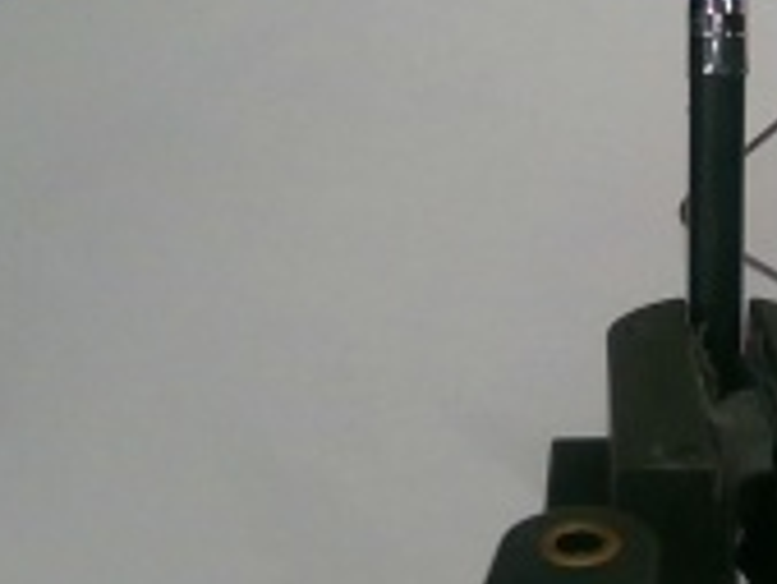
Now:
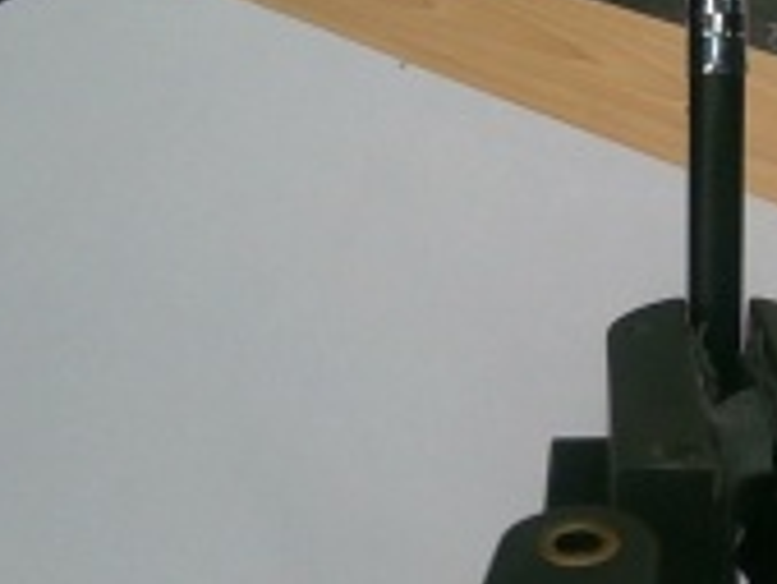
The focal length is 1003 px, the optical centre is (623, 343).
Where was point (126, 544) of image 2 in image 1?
[401, 234]
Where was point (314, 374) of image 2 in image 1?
[528, 133]
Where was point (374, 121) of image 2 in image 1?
out of view
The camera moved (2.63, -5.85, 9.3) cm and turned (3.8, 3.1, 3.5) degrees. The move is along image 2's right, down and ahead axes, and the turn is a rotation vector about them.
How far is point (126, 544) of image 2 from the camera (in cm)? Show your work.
Same point in image 1: (401, 234)
Lens distortion: small
Without the rotation = (401, 234) rotated by (-3.8, -3.1, -3.5) degrees = (340, 315)
Disparity in y = 315 - 544 = -229 px
Pixels from centre = 315 - 343 = -28 px
Depth = (focal length * move down - pixels from centre * move ahead) / disparity = (1003 * (-5.85) - (-28) * 9.3) / (-229) = (-5867.55 - (-260.4)) / (-229) = -5607.15 / (-229) = 24.5 cm
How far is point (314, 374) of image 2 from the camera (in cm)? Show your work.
Same point in image 1: (528, 133)
Lens distortion: small
Without the rotation = (528, 133) rotated by (-3.8, -3.1, -3.5) degrees = (464, 208)
Disparity in y = 208 - 374 = -166 px
Pixels from centre = 208 - 343 = -135 px
Depth = (focal length * move down - pixels from centre * move ahead) / disparity = (1003 * (-5.85) - (-135) * 9.3) / (-166) = (-5867.55 - (-1255.5)) / (-166) = -4612.05 / (-166) = 27.8 cm
